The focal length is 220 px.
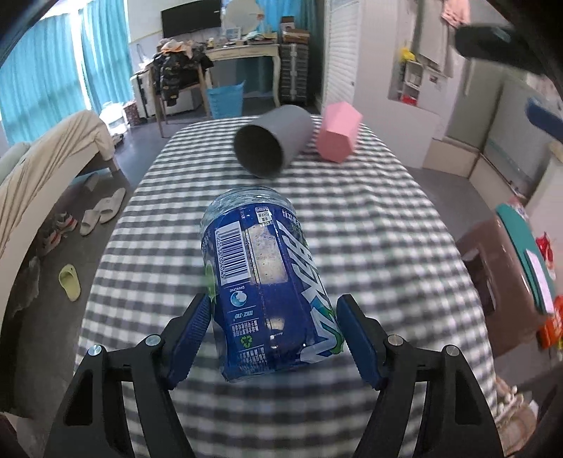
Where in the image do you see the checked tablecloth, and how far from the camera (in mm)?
(387, 229), 192 mm

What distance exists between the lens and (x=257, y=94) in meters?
2.119

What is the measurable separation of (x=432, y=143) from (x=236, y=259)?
1.589m

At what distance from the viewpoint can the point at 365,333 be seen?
76mm

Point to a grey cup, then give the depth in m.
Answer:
[271, 146], 0.271 m

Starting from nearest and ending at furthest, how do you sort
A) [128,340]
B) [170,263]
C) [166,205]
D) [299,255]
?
[299,255], [128,340], [170,263], [166,205]

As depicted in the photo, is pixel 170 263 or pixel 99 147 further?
pixel 99 147

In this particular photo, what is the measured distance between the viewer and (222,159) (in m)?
0.283

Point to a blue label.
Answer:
(267, 289)

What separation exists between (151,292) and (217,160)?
0.200m

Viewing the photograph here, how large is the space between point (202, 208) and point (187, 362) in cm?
17.3

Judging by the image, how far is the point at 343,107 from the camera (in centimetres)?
26.2

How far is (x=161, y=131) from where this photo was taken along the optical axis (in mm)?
1543

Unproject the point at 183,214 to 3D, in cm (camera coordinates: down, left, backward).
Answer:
(-2.8, 9.5, -21.5)

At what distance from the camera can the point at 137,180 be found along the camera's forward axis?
1.165 meters

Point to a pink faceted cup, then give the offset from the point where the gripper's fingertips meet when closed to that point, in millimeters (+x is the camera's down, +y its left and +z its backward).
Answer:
[338, 132], offset (-169, -81, -106)

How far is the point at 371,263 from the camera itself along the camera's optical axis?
17.2 cm

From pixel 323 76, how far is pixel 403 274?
202.6cm

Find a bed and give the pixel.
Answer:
(42, 166)

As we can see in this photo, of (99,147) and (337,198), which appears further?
(99,147)

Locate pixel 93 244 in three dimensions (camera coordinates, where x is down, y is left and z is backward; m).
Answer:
(0.019, 0.925, -0.831)

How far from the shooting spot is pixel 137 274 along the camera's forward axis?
0.557 feet
